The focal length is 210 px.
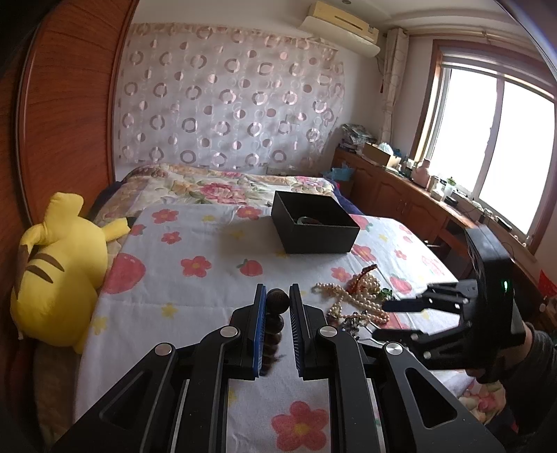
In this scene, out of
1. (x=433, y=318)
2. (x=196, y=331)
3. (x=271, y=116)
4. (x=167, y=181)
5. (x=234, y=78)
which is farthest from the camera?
(x=271, y=116)

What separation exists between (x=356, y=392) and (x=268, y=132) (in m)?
2.218

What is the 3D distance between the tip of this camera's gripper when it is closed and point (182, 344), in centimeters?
13.6

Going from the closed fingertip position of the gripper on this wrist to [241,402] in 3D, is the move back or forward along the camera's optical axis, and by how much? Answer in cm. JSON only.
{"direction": "forward", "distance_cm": 1.9}

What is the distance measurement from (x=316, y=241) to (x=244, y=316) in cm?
27.0

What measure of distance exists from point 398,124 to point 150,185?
7.644ft

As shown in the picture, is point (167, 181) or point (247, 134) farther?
point (247, 134)

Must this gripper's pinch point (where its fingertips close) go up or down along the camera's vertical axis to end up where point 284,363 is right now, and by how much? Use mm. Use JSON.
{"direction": "down", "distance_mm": 95}

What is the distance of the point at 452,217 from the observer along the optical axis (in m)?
1.068

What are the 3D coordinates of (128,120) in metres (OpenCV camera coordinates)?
(-1.416, -1.109, 1.438)

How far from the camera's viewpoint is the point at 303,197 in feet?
1.428

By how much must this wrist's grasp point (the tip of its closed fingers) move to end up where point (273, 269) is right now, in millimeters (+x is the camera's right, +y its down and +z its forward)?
(-7, 12, 183)

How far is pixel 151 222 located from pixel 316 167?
2212 millimetres

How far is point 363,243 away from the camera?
0.430 m

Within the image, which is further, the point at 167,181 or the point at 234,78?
the point at 234,78

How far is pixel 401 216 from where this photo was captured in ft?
4.896

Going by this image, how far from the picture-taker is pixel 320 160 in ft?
7.510

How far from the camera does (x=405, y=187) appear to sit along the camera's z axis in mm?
1447

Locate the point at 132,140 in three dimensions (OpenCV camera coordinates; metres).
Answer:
(-1.411, -0.935, 1.572)

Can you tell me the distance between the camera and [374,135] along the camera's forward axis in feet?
6.777

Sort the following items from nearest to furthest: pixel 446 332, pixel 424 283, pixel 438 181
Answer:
pixel 446 332 < pixel 424 283 < pixel 438 181

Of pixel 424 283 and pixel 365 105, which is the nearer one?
pixel 424 283

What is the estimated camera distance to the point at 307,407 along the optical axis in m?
0.154

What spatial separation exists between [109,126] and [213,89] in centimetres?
114.2

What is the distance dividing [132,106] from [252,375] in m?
2.273

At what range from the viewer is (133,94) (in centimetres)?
130.8

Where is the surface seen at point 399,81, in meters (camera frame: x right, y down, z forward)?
(1.288, -1.661, 1.554)
